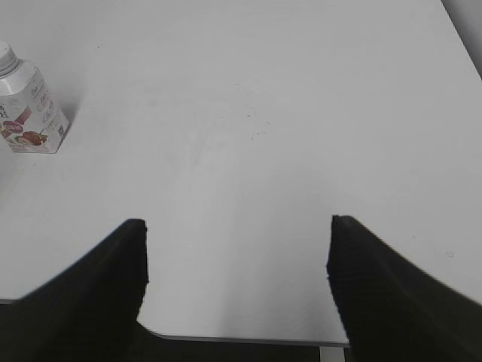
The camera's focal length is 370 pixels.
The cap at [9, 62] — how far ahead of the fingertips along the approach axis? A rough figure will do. About 28 cm, forward only.
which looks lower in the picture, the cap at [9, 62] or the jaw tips The jaw tips are lower in the picture.
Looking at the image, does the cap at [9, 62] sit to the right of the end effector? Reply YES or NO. NO
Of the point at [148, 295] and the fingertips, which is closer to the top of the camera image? The fingertips are closer to the top edge than the point at [148, 295].
